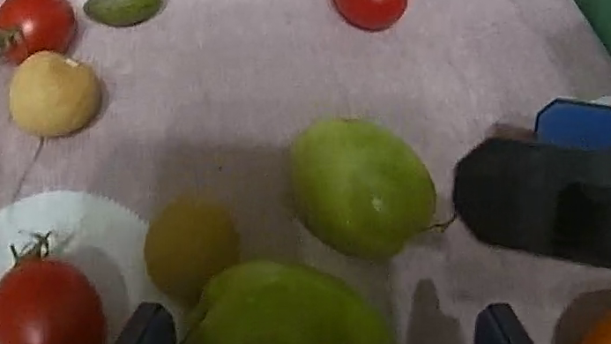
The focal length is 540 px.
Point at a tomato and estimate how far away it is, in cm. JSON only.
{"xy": [34, 22], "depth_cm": 15.3}
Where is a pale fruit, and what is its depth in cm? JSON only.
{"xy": [55, 97], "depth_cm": 14.2}
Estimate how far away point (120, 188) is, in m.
0.15
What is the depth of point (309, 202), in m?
0.15
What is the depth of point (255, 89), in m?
0.19
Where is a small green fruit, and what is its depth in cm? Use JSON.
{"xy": [125, 0], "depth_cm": 17.8}
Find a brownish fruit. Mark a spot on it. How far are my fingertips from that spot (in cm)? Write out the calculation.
Where the fingertips would meet: at (333, 316), depth ≈ 13.1 cm
Brownish fruit: at (191, 247), depth ≈ 13.3 cm
Ahead = object depth - fingertip depth = 13.3 - 13.1 = 0.2 cm
Right of the fingertips ≈ -3.6 cm
Down from the fingertips ≈ -1.6 cm
Total distance = √(ahead² + right² + down²) = √(0.2² + (-3.6)² + (-1.6)²) = 3.9 cm
